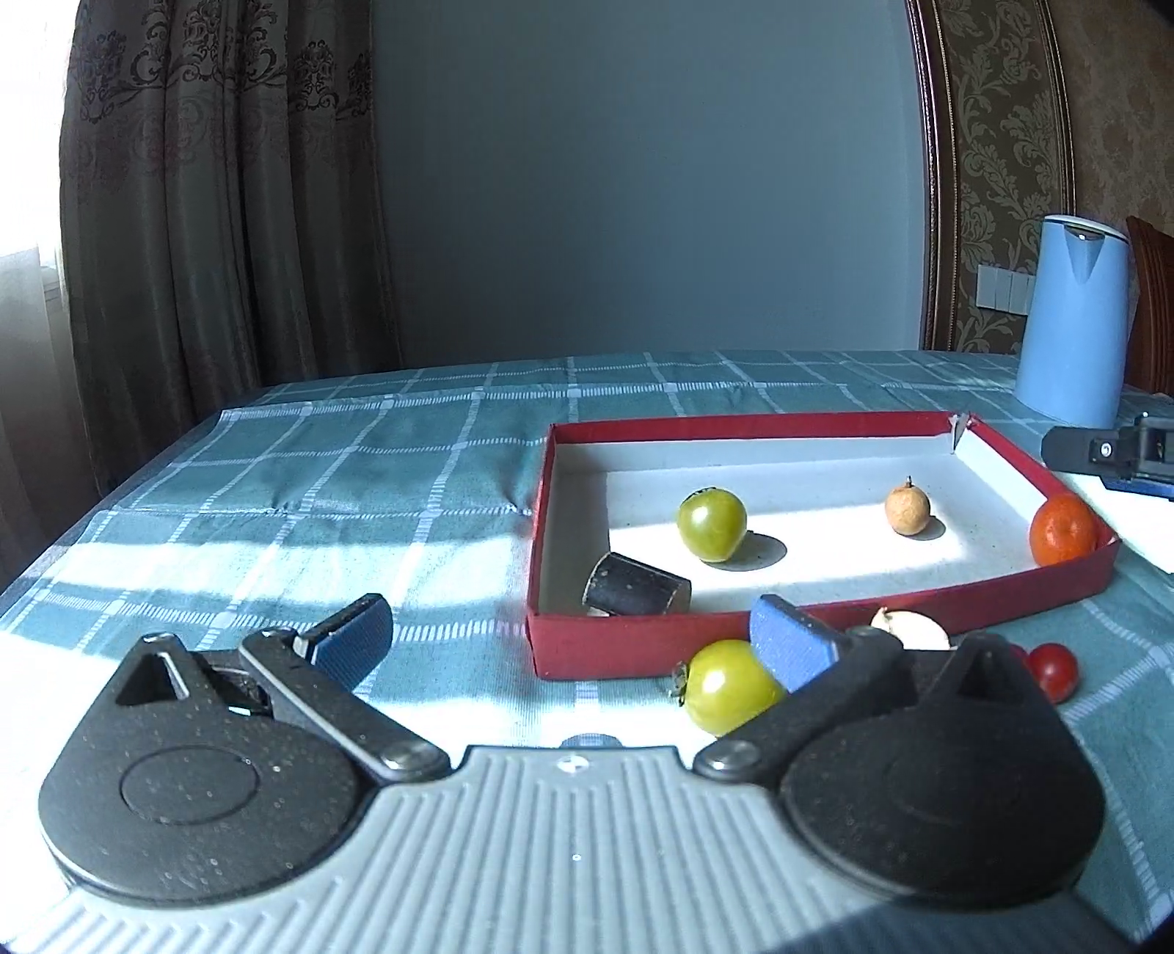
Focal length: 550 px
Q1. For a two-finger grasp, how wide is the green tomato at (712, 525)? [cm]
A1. Something like 3 cm.

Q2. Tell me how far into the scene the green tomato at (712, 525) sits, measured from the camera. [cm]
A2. About 25 cm from the camera.

